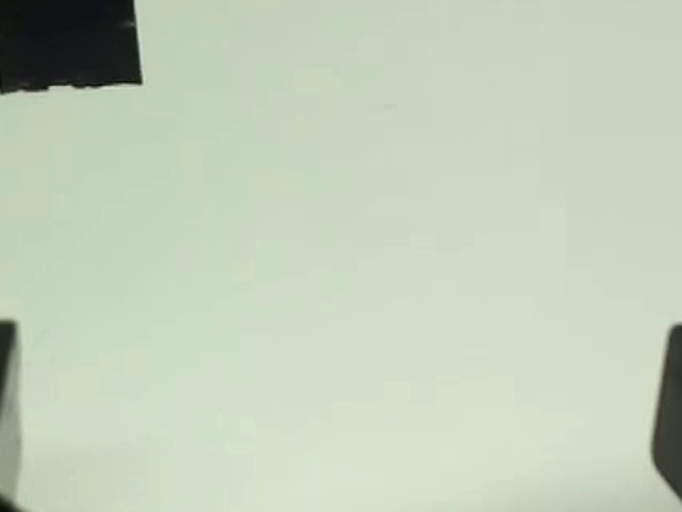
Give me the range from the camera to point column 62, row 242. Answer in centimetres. 39.7 centimetres
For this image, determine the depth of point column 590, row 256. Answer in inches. 18.8 inches
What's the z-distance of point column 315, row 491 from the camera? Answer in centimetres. 44.0 centimetres
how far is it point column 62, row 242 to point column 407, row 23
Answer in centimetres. 14.9 centimetres
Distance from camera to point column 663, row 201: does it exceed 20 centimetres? yes
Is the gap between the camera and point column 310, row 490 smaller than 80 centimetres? yes
